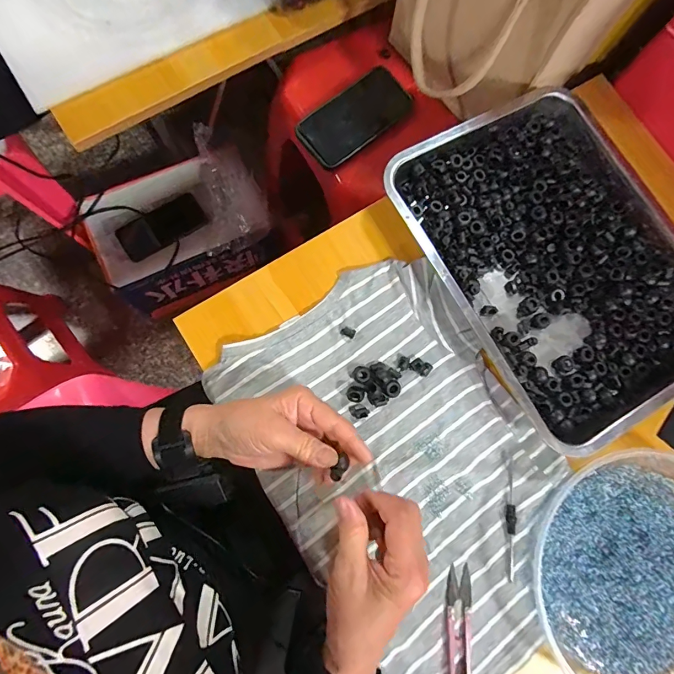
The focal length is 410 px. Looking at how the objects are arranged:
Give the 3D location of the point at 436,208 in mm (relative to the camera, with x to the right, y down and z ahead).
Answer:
(108, -139, 445)

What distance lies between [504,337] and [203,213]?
2.068 feet

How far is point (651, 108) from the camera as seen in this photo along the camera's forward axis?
18.86 inches

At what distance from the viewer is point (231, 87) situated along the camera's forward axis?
80.1 cm

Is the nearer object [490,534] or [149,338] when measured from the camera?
[490,534]

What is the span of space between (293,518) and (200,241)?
1.928ft

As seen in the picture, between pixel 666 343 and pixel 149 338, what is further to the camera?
pixel 149 338

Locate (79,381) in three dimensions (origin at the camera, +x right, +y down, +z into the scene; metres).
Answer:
(-0.285, 0.049, 0.454)

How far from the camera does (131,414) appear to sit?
38.5cm

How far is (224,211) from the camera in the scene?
81.6cm

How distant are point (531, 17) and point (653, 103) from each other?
18.9cm

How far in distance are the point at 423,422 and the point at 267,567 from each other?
0.223 metres

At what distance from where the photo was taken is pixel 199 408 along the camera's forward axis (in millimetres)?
373

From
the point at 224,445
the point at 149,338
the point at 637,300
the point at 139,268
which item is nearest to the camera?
the point at 224,445

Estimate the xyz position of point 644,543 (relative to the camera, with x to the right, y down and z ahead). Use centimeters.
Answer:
(28.8, 19.4, 38.5)

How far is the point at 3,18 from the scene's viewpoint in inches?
20.95

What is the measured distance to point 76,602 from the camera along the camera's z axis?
0.740 ft

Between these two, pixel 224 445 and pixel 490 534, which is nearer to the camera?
pixel 224 445

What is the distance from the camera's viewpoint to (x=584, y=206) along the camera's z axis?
17.98 inches

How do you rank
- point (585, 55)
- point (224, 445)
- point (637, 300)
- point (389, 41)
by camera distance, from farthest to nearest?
point (389, 41) → point (585, 55) → point (637, 300) → point (224, 445)

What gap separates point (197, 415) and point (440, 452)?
0.772ft

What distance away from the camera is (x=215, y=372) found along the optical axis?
0.405 m

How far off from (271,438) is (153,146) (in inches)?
41.27
